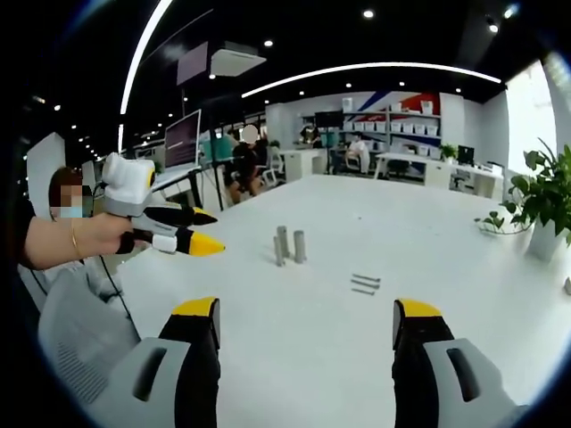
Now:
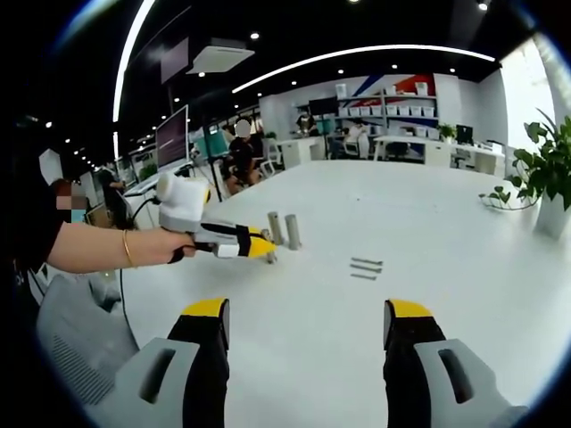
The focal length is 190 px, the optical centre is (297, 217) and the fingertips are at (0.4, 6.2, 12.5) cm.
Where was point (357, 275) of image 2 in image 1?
[357, 290]
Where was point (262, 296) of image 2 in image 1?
[268, 304]
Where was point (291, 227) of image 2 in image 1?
[298, 242]
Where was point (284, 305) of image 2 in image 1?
[289, 313]
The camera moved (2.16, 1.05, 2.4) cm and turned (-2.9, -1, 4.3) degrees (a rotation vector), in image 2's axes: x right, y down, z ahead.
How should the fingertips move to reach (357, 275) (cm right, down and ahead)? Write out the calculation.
Same point in image 1: (357, 290)
Lens distortion: small
With the camera's turn undone = (357, 290) rotated by (2.9, 1, -4.3) degrees = (364, 275)
Parallax in x = 364 - 357 = 7 px, too small to triangulate
Estimated depth ≈ 26.3 cm
Right of the camera ≈ 9.0 cm
Down from the camera ≈ 8.6 cm
Offset = (right, down, depth) - fingertips = (9.0, 8.6, 26.3) - (0.4, 6.2, 12.5) = (8.6, 2.4, 13.8) cm
Would the fingertips close on that exact spot? no
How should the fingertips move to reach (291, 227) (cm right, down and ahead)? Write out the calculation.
Same point in image 1: (298, 242)
Lens distortion: small
With the camera's turn undone = (298, 242) rotated by (2.9, 1, -4.3) degrees = (303, 232)
Parallax in x = 303 - 291 = 12 px
Pixels from centre = 303 - 297 = 6 px
Depth = (focal length · move right - pixels from centre · move ahead) / parallax = (190 · 2.16 - 6 · 2.4) / 12 = (410.4 - 14.4) / 12 = 396 / 12 = 33.0 cm
Right of the camera = (x - centre x) · depth / focal length = (291 - 297) · 33.0 / 190 = -1.0 cm
Down from the camera = (y - centre y) · depth / focal length = (227 - 217) · 33.0 / 190 = 1.7 cm
Offset = (right, down, depth) - fingertips = (-1.0, 1.7, 33.0) - (0.4, 6.2, 12.5) = (-1.4, -4.5, 20.5) cm
Would the fingertips close on that exact spot? no
